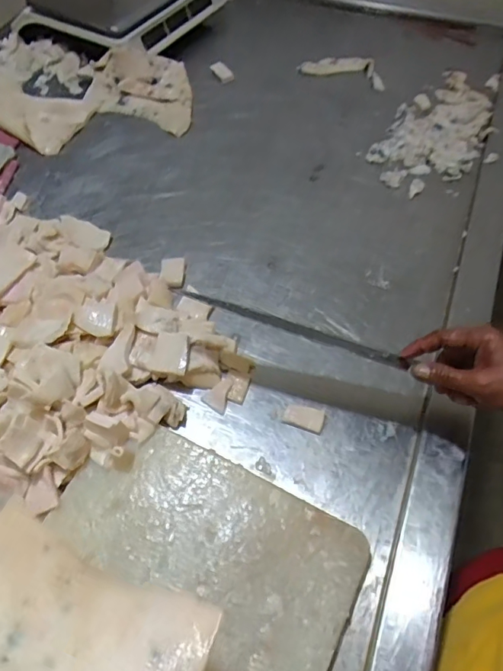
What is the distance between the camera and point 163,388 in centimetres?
55.8

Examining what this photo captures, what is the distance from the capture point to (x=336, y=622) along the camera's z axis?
428 millimetres

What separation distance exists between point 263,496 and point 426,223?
45.5 cm

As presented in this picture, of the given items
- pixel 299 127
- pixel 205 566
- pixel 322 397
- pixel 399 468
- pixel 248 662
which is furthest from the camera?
pixel 299 127

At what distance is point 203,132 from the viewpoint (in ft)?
2.722

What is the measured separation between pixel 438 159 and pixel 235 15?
1.993 ft

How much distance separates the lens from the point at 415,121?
80.8 cm

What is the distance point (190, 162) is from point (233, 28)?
0.495 m

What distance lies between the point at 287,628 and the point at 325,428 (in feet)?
0.663

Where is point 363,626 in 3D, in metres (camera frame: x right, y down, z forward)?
(0.103, 0.269, 0.446)

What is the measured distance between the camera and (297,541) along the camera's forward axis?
0.464 meters

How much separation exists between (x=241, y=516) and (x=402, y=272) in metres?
0.388

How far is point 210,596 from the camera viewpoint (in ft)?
1.448

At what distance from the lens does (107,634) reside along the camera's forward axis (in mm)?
288

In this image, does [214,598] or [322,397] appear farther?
[322,397]

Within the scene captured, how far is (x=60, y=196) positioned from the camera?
0.742 metres

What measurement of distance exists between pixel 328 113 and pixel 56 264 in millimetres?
518

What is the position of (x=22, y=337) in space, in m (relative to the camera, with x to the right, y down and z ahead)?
(-0.260, 0.002, 0.547)

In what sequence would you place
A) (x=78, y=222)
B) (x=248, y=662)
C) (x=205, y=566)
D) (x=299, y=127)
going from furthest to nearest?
(x=299, y=127), (x=78, y=222), (x=205, y=566), (x=248, y=662)

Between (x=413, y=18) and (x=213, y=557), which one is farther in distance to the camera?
(x=413, y=18)

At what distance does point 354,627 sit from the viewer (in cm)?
44.7

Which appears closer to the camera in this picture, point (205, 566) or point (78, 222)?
point (205, 566)

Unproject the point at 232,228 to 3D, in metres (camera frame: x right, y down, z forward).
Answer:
(-0.027, -0.155, 0.697)
